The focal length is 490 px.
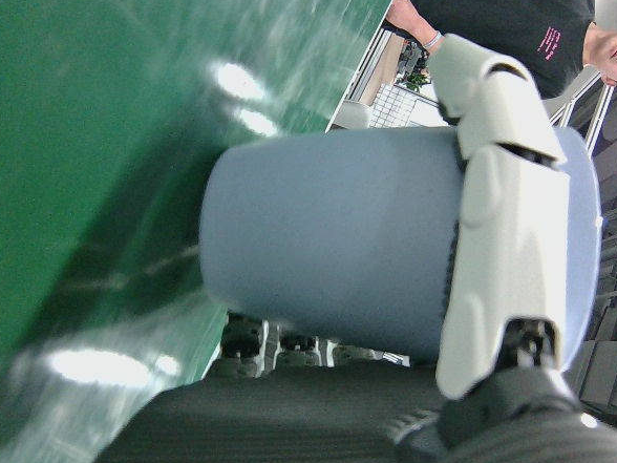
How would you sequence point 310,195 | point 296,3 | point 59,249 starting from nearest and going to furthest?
point 59,249 < point 310,195 < point 296,3

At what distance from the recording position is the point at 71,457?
0.450 feet

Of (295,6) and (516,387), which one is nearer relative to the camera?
(516,387)

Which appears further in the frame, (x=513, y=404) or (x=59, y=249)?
(x=59, y=249)

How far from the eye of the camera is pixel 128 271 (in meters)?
0.121

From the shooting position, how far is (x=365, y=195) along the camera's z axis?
0.354 feet

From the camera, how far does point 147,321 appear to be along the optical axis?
15.0cm

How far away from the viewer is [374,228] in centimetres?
10.6

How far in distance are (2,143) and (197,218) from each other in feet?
0.286

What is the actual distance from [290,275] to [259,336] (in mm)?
59

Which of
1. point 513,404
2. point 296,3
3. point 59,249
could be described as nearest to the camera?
point 513,404

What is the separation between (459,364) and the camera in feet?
0.258

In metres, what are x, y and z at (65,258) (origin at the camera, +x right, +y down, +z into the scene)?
(-0.046, 0.005, 0.092)

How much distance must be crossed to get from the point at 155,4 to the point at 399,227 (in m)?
0.063

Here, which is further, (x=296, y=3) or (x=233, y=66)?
(x=296, y=3)

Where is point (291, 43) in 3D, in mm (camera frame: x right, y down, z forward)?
(-6, -65, 170)

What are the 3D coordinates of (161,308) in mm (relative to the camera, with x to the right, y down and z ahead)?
(-48, 25, 157)

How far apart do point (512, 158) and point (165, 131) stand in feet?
0.236

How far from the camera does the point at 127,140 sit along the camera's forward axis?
0.313 ft

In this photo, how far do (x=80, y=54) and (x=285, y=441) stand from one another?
0.068m

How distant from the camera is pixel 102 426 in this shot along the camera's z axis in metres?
0.151

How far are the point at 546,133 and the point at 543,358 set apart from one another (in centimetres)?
4.5

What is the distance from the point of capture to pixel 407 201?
10.6cm
